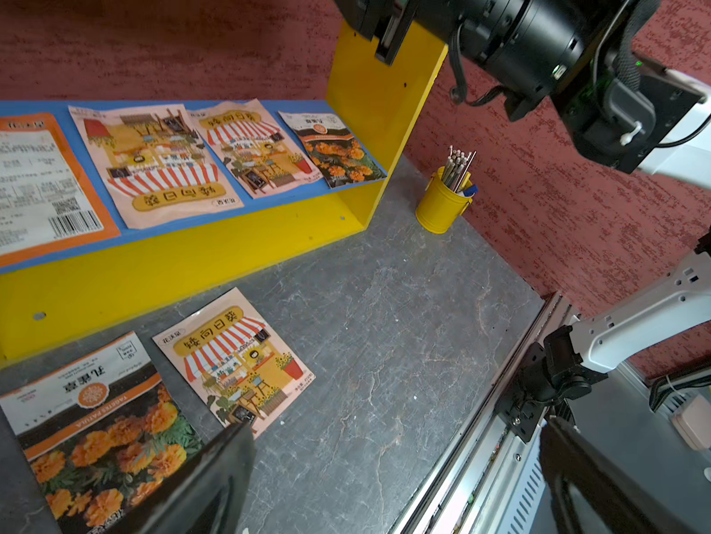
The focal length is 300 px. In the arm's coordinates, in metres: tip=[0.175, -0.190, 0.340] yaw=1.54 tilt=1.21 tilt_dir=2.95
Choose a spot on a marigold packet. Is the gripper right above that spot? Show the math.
Marigold packet: at (96, 415)
Spot straight below the gripper: (276, 508)
Offset right in the image ≈ -0.200 m
Offset up in the image ≈ 0.068 m
Image right, in the arm's axes = (cos(yaw), sin(yaw)) = (cos(1.54), sin(1.54)) = (0.031, 1.000)
Image up, in the arm's axes = (-sin(yaw), cos(yaw)) = (-1.000, 0.031)
Move = offset right · image right + offset up · image up = -0.200 · (0.031, 1.000) + 0.068 · (-1.000, 0.031) = (-0.074, -0.198) m
Goal = tip + move = (0.175, -0.190) + (-0.074, -0.198) = (0.101, -0.388) m
Length of the move = √((-0.074)² + (-0.198)²) = 0.211 m
Lined up (within 0.02 m)? 0.211 ≥ 0.02, so no
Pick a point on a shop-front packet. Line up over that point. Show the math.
Shop-front packet: at (234, 361)
Spot straight below the gripper: (276, 508)
Offset right in the image ≈ -0.089 m
Offset up in the image ≈ 0.144 m
Image right, in the arm's axes = (cos(yaw), sin(yaw)) = (cos(1.54), sin(1.54)) = (0.031, 1.000)
Image up, in the arm's axes = (-sin(yaw), cos(yaw)) = (-1.000, 0.031)
Move = offset right · image right + offset up · image up = -0.089 · (0.031, 1.000) + 0.144 · (-1.000, 0.031) = (-0.147, -0.085) m
Goal = tip + move = (0.175, -0.190) + (-0.147, -0.085) = (0.028, -0.275) m
Length of the move = √((-0.147)² + (-0.085)²) = 0.170 m
Lined up before the move (within 0.02 m)? 0.170 ≥ 0.02, so no
